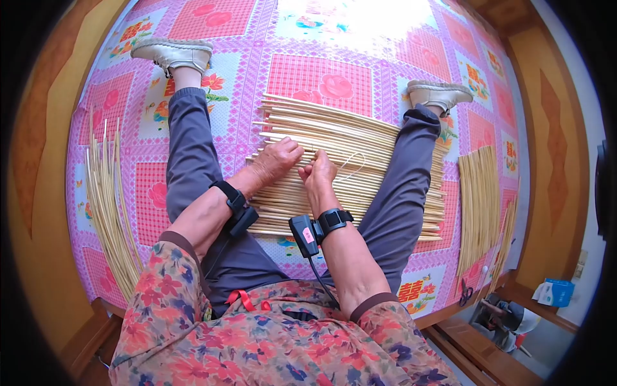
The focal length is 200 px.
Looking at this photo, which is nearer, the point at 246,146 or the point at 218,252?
the point at 218,252

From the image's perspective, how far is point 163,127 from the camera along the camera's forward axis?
0.417 metres

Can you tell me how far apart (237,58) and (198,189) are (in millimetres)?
371

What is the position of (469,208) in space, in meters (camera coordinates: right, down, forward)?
(0.625, 0.068, 0.579)

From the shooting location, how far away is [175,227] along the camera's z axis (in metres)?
0.235

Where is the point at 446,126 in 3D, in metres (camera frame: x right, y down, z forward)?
(0.489, -0.229, 0.550)

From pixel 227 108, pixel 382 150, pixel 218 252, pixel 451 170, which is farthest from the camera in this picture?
pixel 451 170

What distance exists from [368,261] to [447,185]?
504 millimetres

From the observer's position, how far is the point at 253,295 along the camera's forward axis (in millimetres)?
356

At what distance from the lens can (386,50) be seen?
1.595 ft

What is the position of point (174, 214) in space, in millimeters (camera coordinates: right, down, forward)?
(-264, 45, 322)

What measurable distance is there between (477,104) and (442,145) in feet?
1.304

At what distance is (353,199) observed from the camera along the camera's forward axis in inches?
19.87

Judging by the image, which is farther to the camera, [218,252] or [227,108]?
[227,108]

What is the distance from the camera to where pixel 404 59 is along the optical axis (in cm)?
50.0

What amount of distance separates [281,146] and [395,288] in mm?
430

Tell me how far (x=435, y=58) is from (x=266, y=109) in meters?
0.689

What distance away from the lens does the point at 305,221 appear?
1.073 ft

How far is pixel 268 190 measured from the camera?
468 mm

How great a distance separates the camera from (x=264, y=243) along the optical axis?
0.484 m

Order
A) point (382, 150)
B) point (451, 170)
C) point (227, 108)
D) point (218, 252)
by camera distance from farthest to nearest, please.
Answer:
point (451, 170)
point (382, 150)
point (227, 108)
point (218, 252)

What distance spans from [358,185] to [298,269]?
0.273 meters
